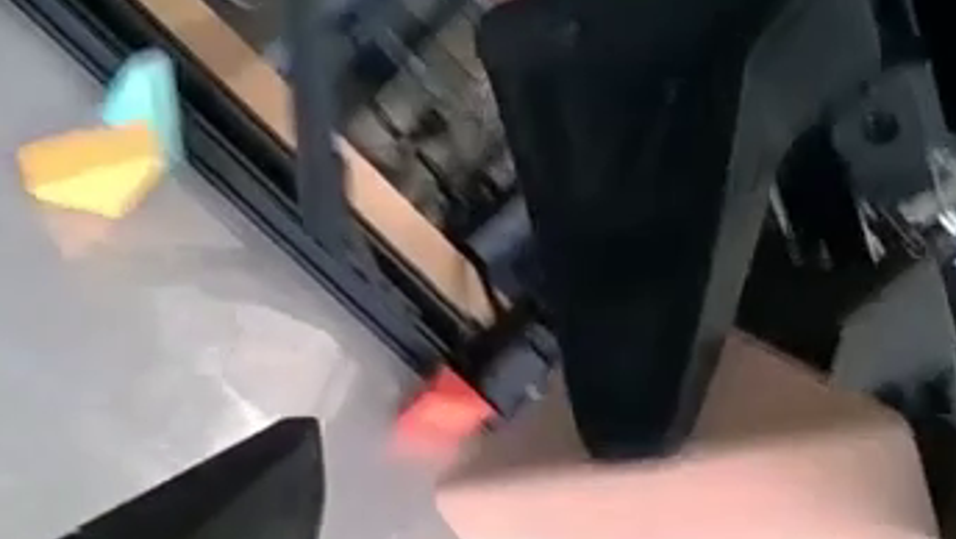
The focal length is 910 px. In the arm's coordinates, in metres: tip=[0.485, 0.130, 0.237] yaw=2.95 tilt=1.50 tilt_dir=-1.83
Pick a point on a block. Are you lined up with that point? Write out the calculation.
Block: at (90, 170)
Where the gripper would land if lowered vertically: (609, 465)
Gap right in the image: about -0.105 m
Gap up in the image: about 0.315 m
Image right, in the arm's axes = (cos(yaw), sin(yaw)) = (cos(2.95), sin(2.95)) = (-0.982, 0.190)
Image up, in the arm's axes = (-sin(yaw), cos(yaw)) = (-0.190, -0.982)
Move = gap right * image right + gap up * image up = -0.105 * (-0.982, 0.190) + 0.315 * (-0.190, -0.982) = (0.043, -0.329) m
Goal = tip + move = (0.485, 0.130) + (0.043, -0.329) = (0.528, -0.199) m
Distance to move = sqrt(0.043^2 + (-0.329)^2) = 0.332 m
Lined up (within 0.02 m)? 0.332 >= 0.02, so no
